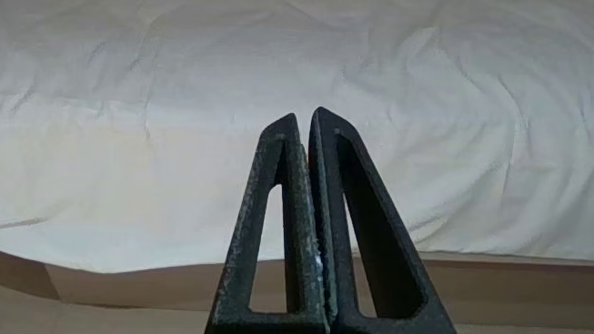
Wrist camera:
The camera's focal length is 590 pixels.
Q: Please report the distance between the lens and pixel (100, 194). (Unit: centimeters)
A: 77.6 cm or so.
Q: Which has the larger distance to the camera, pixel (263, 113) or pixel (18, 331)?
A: Pixel (18, 331), I'd say.
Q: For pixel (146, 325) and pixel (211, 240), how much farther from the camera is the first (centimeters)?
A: Roughly 28.3 cm farther from the camera.
